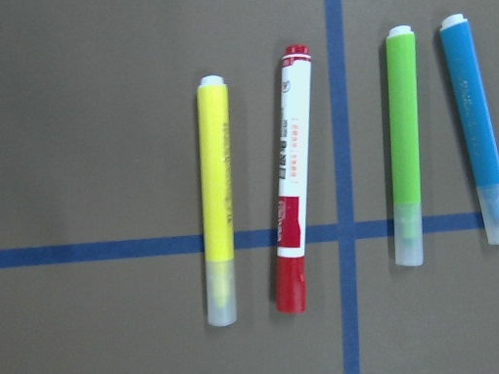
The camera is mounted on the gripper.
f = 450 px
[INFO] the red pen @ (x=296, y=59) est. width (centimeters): 1.5
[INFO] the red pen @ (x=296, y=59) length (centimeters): 14.3
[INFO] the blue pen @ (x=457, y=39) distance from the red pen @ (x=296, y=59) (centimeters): 9.2
